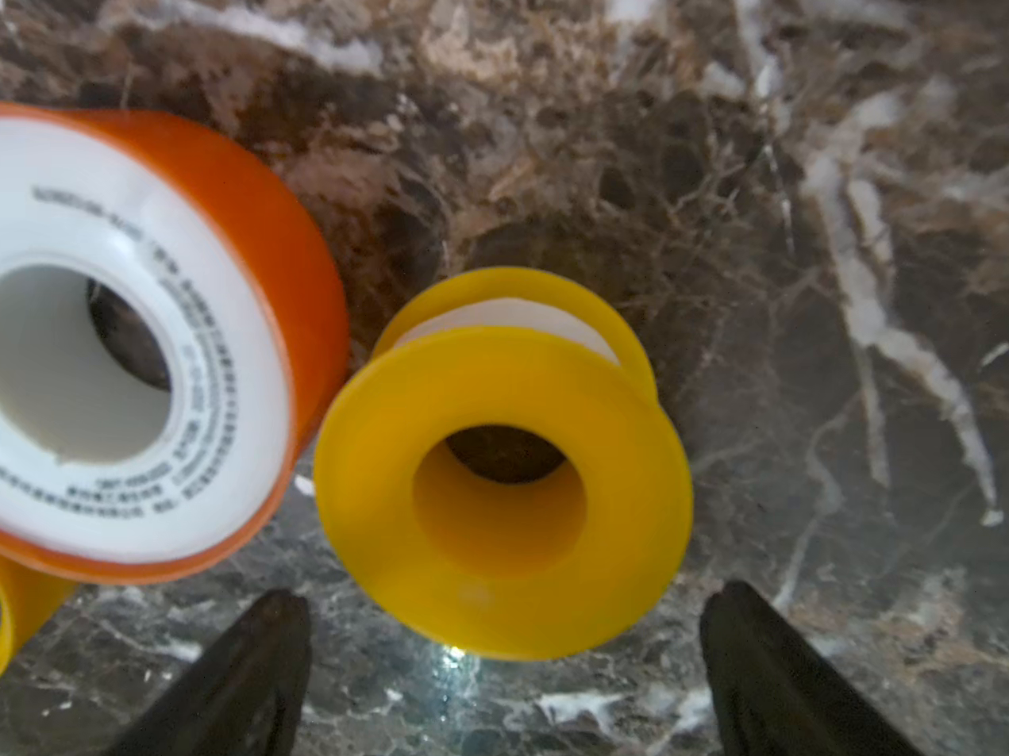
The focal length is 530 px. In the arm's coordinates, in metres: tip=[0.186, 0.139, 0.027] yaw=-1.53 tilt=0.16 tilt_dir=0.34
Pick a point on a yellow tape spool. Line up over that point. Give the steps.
Yellow tape spool: at (500, 588)
Spot straight below the gripper: (508, 613)
Offset right in the picture ≈ -0.002 m
Offset up in the picture ≈ 0.010 m
Picture right, in the arm's axes = (cos(yaw), sin(yaw)) = (cos(-1.53), sin(-1.53)) = (0.041, -0.999)
Picture up, in the arm's axes = (-sin(yaw), cos(yaw)) = (0.999, 0.041)
Move = offset right × picture right + offset up × picture up = -0.002 × (0.041, -0.999) + 0.010 × (0.999, 0.041) = (0.010, 0.002) m
Goal = tip + move = (0.186, 0.139) + (0.010, 0.002) = (0.196, 0.141) m
Distance to move = √(0.010² + 0.002²) = 0.010 m
Already lined up (within 0.02 m)? 0.010 < 0.02, so yes
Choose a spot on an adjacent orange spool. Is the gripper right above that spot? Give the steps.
Adjacent orange spool: at (225, 331)
Spot straight below the gripper: (508, 613)
Offset right in the picture ≈ -0.041 m
Offset up in the picture ≈ 0.051 m
Picture right, in the arm's axes = (cos(yaw), sin(yaw)) = (cos(-1.53), sin(-1.53)) = (0.041, -0.999)
Picture up, in the arm's axes = (-sin(yaw), cos(yaw)) = (0.999, 0.041)
Move = offset right × picture right + offset up × picture up = -0.041 × (0.041, -0.999) + 0.051 × (0.999, 0.041) = (0.049, 0.043) m
Goal = tip + move = (0.186, 0.139) + (0.049, 0.043) = (0.235, 0.182) m
Distance to move = √(0.049² + 0.043²) = 0.065 m
Lined up (within 0.02 m)? 0.065 ≥ 0.02, so no
